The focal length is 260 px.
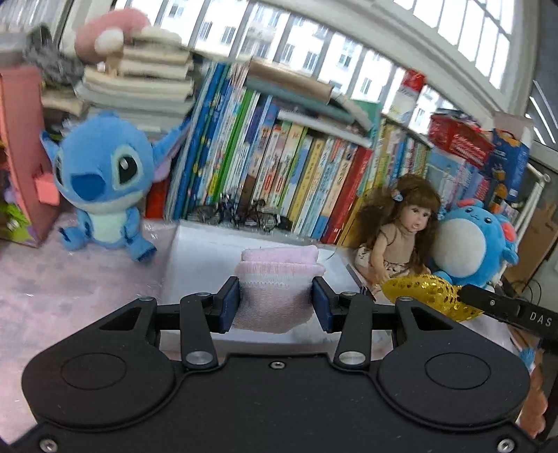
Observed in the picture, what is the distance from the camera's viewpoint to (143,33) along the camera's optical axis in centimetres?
31.7

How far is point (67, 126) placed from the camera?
0.292m

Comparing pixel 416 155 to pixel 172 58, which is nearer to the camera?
pixel 172 58

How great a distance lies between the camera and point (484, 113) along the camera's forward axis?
67.8 cm

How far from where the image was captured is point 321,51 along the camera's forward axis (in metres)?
0.632

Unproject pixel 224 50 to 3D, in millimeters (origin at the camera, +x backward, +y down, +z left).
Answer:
(-597, -464, 145)

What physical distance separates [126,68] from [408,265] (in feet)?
2.251

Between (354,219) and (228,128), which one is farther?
(354,219)

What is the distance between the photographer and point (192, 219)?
1.454 feet

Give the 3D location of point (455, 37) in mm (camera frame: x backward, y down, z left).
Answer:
(-623, -689, -676)

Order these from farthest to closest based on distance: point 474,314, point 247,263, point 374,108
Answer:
1. point 374,108
2. point 474,314
3. point 247,263

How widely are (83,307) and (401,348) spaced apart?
0.309 m

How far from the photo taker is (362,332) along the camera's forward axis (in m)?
0.072

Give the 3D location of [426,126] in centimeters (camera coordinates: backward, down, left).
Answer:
(-68.1, -29.1, -46.7)

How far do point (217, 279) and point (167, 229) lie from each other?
134 millimetres

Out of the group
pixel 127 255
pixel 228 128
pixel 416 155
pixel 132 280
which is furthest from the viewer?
pixel 416 155

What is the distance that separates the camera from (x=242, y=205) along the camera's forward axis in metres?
0.499

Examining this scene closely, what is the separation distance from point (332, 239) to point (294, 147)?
0.730ft

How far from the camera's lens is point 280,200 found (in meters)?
0.539

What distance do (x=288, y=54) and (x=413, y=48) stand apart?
1.217 feet

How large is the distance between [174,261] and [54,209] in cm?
22.5

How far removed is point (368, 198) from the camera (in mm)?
569

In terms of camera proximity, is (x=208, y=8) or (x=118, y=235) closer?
(x=118, y=235)
